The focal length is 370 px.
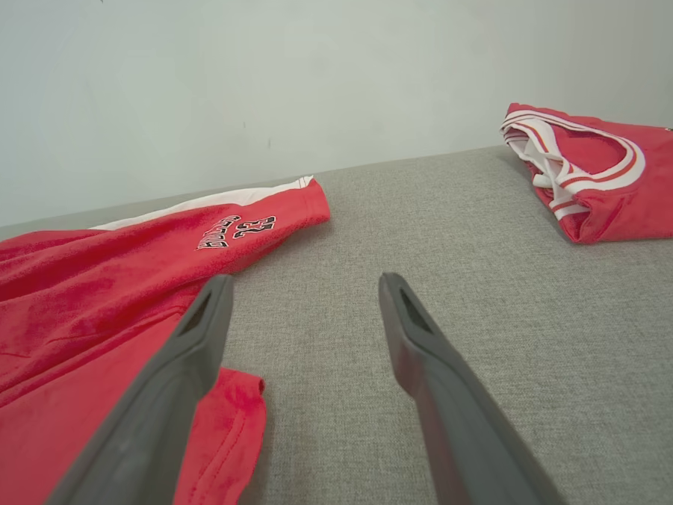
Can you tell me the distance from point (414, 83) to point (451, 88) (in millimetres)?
55

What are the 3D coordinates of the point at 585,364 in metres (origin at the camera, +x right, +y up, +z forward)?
(0.118, -0.054, 0.174)

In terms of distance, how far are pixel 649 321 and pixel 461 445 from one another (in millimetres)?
188

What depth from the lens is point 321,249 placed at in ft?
0.912

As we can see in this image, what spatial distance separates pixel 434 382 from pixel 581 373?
0.137 m

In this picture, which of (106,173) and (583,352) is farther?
(106,173)

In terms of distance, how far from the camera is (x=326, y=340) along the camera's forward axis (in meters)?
0.205

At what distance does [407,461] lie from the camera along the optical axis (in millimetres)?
150

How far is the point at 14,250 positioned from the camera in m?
0.259

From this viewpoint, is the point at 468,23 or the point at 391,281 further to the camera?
the point at 468,23

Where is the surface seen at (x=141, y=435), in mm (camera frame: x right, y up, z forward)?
(-34, -32, 59)

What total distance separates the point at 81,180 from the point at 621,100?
2.940 ft

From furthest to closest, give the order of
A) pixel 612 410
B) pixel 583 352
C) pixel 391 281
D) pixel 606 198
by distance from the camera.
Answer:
pixel 606 198 → pixel 583 352 → pixel 612 410 → pixel 391 281

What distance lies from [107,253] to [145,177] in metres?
0.429

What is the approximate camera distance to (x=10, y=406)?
0.580 feet

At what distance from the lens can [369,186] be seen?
0.369 meters

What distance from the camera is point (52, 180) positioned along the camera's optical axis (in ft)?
2.121

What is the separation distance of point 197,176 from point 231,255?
451 millimetres

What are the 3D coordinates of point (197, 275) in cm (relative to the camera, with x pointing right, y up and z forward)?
(-9.1, -1.5, 23.4)

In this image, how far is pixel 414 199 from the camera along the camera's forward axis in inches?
12.75

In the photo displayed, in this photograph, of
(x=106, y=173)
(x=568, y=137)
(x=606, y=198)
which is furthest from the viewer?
(x=106, y=173)

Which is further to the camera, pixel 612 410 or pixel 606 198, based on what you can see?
pixel 606 198

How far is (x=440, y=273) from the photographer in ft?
0.777
